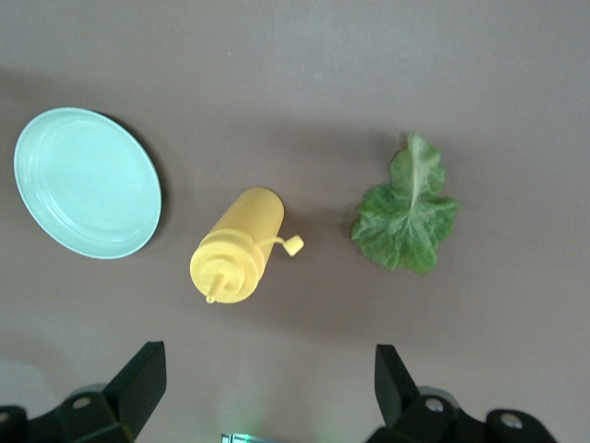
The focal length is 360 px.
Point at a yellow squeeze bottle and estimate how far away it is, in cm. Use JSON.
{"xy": [238, 245], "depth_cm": 30.4}
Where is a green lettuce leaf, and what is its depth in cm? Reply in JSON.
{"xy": [405, 218], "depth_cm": 42.0}
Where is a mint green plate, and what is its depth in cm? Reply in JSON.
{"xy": [87, 181], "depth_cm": 47.1}
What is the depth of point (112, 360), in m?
0.597
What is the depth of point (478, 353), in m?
0.498
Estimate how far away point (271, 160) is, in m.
0.433
